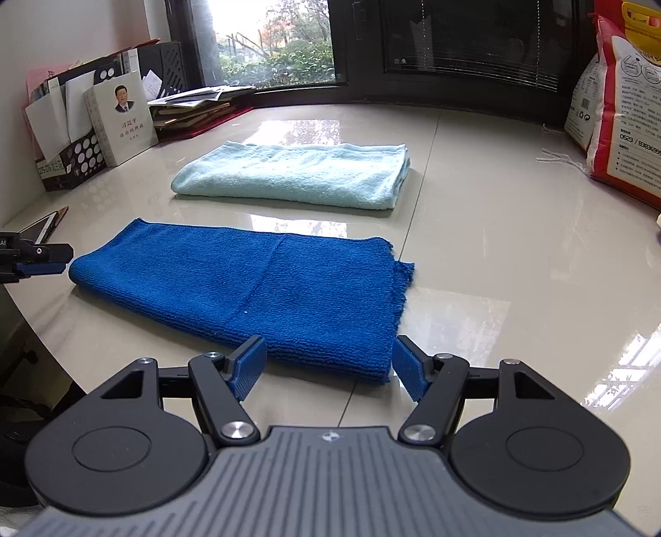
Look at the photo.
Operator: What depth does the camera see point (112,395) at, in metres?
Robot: ~0.064 metres
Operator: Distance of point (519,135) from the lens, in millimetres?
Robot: ~527 millimetres
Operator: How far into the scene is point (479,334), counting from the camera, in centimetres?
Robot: ~18.3 centimetres
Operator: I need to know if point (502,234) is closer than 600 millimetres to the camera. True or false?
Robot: true
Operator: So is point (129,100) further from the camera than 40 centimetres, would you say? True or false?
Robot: true
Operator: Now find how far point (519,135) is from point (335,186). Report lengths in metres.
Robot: ~0.500 metres
